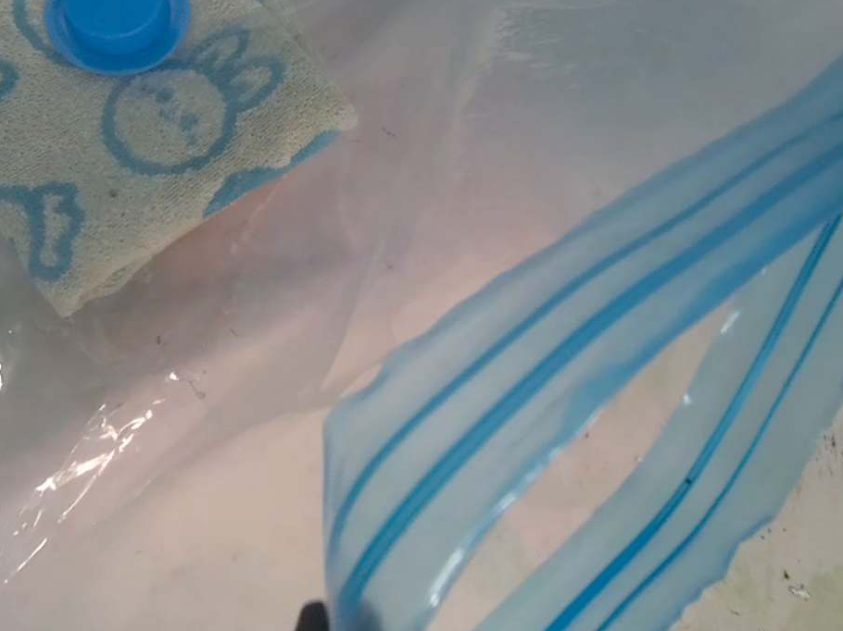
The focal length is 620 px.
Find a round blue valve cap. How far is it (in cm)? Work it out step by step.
Position in the image: (119, 3)
Opposite edges: (45, 12), (189, 12)
Size in the image = 189 − 45 = 144 px
Actual size ≈ 5.0 cm
Distance from the camera = focal length × actual size / size in the image = 620 × 5.0 / 144 = 21.5 cm
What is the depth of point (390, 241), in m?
0.274
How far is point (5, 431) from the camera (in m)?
0.223
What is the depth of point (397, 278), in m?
0.271
